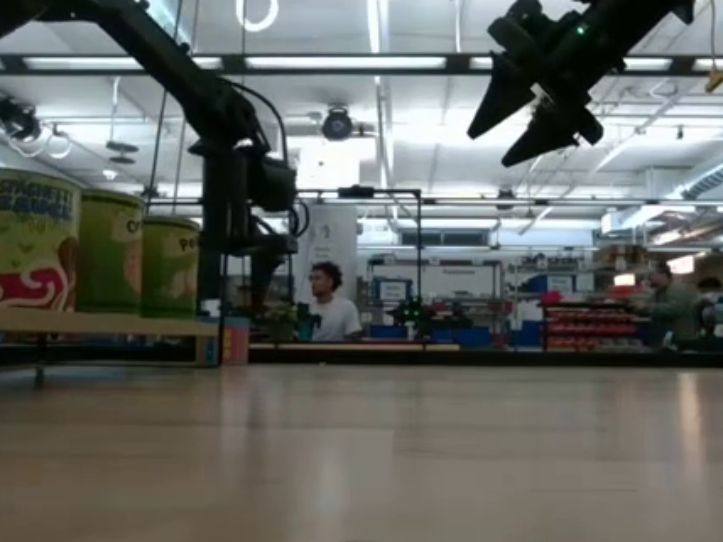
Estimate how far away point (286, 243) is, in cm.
67.0
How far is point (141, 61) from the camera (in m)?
0.636
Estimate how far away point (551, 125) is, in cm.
57.6
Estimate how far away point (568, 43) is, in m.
0.505
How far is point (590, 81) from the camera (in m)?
0.516
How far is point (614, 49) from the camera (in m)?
0.497
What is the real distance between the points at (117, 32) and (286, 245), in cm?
29.5
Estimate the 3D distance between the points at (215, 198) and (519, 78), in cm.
39.9
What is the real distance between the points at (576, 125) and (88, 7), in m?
0.532
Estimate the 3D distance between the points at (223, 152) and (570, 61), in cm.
42.3
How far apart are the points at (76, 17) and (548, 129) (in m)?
0.516
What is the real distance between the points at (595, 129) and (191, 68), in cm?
46.9
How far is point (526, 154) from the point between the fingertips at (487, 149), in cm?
4.4
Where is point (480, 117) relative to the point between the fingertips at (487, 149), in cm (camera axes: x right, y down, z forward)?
-1.3, -2.1, -4.1
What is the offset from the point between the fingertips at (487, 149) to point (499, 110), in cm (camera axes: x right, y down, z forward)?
0.1, -2.2, -6.0
